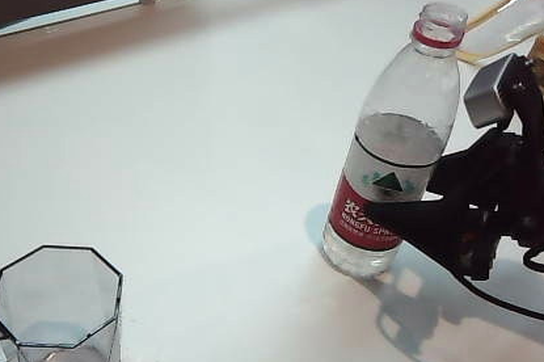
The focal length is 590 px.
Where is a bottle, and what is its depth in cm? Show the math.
Position in the image: (405, 122)
Edge pixels: (356, 125), (441, 153)
Size in pixels = √((441 − 356)² + (153 − 125)²) = 89 px
True size ≈ 6.1 cm
Distance from the camera = focal length × true size ÷ size in pixels = 590 × 6.1 ÷ 89 = 40.4 cm
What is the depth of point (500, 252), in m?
0.55
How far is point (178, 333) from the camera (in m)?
0.46
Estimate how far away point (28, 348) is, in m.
0.33
